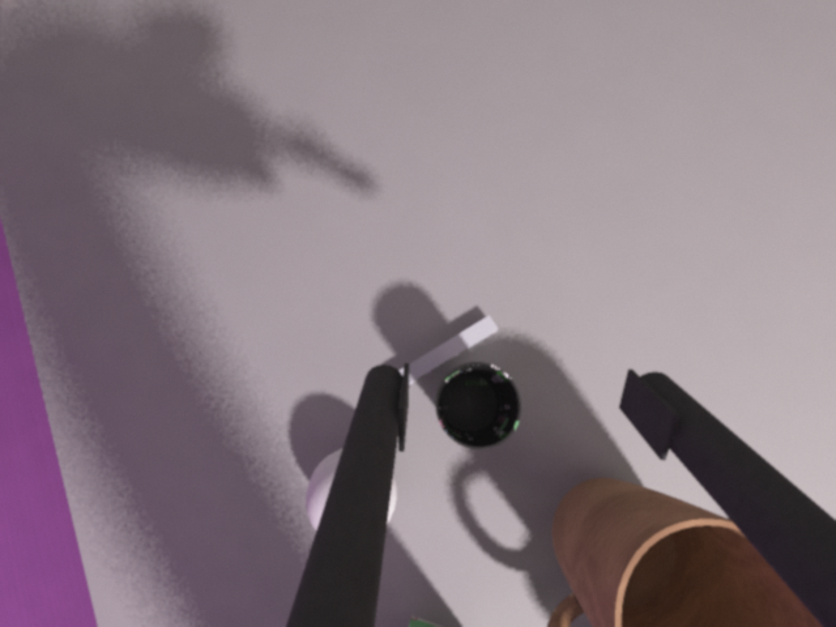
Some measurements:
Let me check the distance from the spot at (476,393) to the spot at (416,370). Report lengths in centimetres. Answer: 5 centimetres
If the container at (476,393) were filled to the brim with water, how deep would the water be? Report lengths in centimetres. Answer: 7 centimetres
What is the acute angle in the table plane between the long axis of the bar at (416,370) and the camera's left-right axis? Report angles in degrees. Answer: 31 deg
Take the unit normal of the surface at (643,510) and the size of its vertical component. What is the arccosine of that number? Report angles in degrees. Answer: 89 deg
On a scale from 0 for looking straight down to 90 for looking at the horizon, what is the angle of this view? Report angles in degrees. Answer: 14 deg
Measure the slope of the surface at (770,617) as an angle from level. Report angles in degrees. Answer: 89 deg
